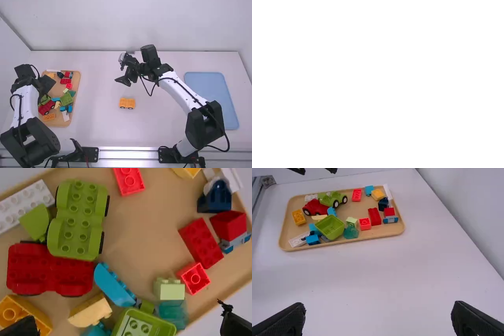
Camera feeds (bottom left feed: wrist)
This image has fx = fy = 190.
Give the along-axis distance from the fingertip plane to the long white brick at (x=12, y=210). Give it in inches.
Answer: Still 6.0 inches.
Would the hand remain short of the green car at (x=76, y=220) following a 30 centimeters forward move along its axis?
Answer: no
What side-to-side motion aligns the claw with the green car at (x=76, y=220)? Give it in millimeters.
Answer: 59 millimeters left to line up with the green car at (x=76, y=220).
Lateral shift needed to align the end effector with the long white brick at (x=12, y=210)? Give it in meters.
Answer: I'd say 0.137 meters left.
